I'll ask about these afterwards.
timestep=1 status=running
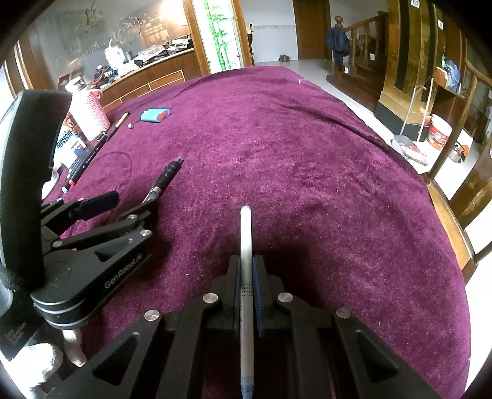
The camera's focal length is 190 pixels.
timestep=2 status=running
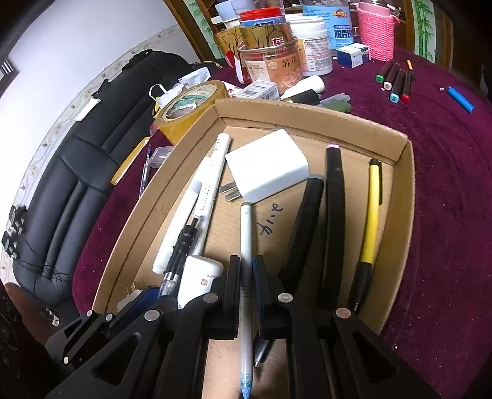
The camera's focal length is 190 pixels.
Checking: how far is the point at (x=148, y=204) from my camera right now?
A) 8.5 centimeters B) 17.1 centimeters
B
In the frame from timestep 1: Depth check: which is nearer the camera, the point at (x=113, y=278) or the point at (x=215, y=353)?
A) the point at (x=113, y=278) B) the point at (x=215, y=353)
A
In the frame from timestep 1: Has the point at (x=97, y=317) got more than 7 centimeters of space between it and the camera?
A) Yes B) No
A
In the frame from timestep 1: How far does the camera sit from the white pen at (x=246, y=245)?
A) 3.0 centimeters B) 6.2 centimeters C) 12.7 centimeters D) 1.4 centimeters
C
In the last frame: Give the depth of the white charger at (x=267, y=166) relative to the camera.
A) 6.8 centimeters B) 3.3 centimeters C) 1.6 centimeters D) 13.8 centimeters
D
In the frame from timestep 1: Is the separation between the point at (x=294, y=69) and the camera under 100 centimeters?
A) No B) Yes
A
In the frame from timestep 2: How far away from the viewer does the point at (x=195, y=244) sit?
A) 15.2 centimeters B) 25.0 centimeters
A
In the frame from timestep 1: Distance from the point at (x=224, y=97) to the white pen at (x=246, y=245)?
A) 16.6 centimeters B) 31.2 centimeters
B
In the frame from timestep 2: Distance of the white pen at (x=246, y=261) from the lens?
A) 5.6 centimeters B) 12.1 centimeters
B
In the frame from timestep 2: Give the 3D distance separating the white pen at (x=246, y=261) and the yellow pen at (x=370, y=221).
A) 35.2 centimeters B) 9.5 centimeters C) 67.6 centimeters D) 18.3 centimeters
B
